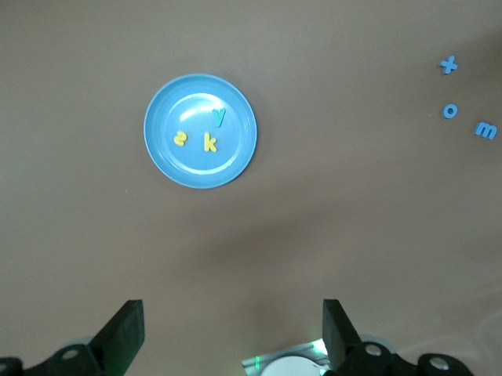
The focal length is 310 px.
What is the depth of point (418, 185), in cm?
58.7
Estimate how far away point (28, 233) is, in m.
0.589
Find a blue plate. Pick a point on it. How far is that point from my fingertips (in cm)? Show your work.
Where the fingertips would meet: pixel (234, 306), depth ~ 16.4 cm
Blue plate: pixel (199, 119), depth ~ 54.2 cm
Ahead = object depth - fingertip depth = 54.2 - 16.4 = 37.8 cm
Right of the fingertips ~ -8.6 cm
Down from the fingertips ~ -19.1 cm
Total distance = sqrt(ahead**2 + right**2 + down**2) = sqrt(37.8**2 + (-8.6)**2 + (-19.1)**2) = 43.2 cm
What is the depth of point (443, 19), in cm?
52.3
